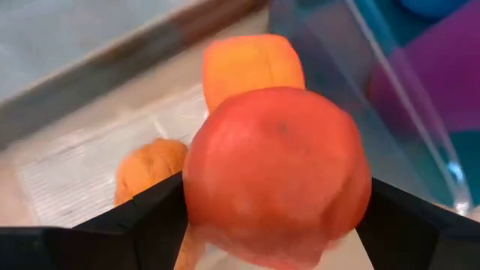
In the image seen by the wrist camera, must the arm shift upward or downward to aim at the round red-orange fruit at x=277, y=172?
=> Up, as the camera sees it.
